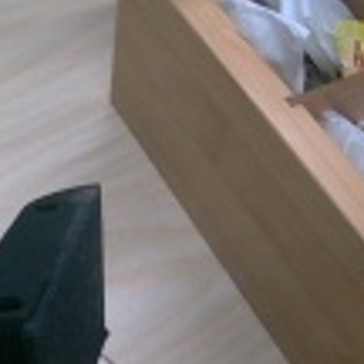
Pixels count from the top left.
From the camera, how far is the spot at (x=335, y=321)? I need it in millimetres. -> 198 millimetres
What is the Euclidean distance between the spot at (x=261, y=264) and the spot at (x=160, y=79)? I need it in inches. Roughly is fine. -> 3 inches
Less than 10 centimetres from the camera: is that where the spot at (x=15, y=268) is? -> Yes
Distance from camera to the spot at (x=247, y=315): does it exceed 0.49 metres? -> No
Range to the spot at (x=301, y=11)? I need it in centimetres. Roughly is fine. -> 22 centimetres
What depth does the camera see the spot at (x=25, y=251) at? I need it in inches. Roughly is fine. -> 3 inches
